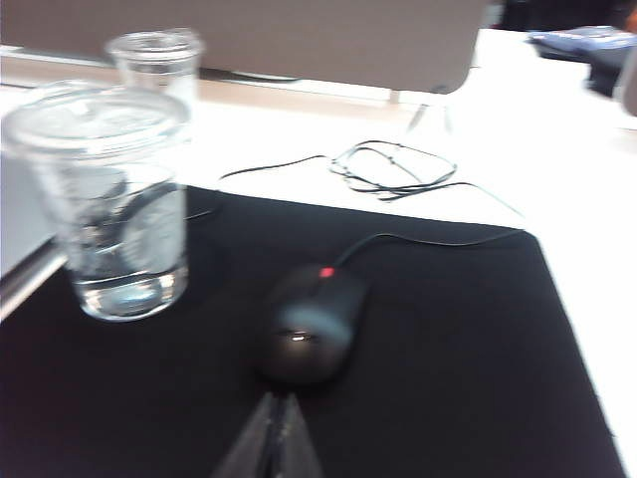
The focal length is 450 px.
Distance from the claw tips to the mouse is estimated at 15.7cm.
